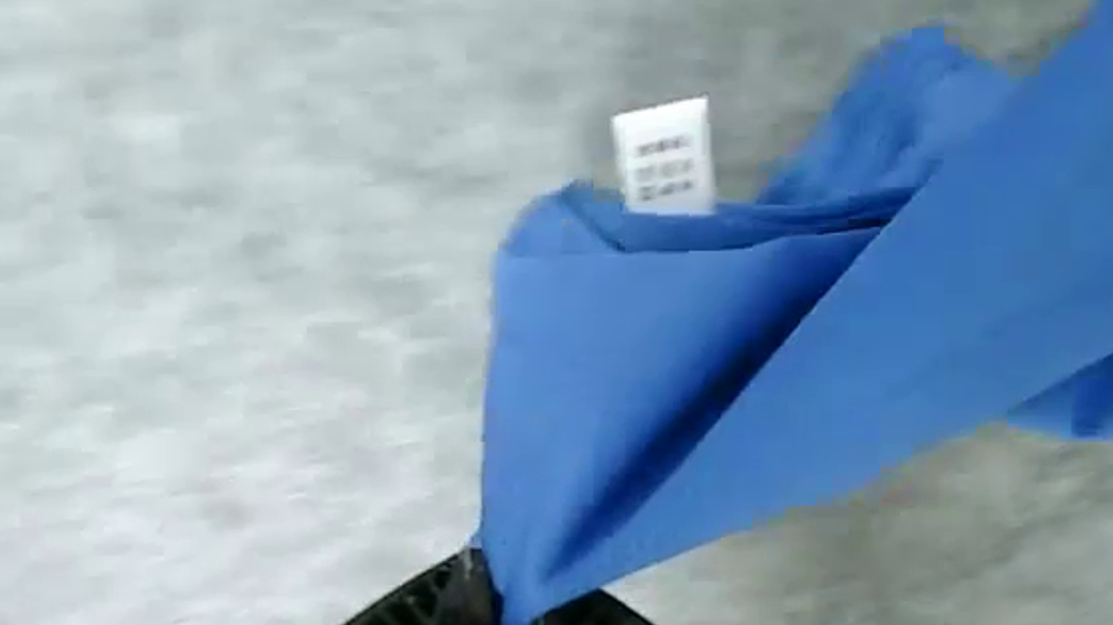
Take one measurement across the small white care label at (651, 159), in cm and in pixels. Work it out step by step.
Real span ~ 2.2 cm
Edge pixels: (617, 163), (712, 154)
Span in pixels = sqrt((712 - 617)**2 + (163 - 154)**2) = 95 px
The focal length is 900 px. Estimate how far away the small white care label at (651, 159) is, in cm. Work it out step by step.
Depth = focal length * real span / span in pixels = 900 * 2.2 / 95 = 20.8 cm
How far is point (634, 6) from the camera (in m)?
0.205
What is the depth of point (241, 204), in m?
0.221
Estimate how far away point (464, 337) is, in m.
0.230
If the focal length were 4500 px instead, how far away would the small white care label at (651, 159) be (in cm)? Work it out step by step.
Depth = focal length * real span / span in pixels = 4500 * 2.2 / 95 = 104.2 cm
